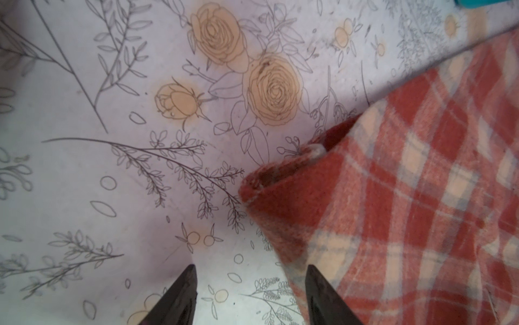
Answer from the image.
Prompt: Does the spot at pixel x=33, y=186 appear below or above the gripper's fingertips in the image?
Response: above

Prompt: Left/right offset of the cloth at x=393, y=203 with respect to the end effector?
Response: right by 119 millimetres

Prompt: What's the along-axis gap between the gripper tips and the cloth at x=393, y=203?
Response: approximately 59 millimetres

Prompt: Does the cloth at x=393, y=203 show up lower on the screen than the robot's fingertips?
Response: no

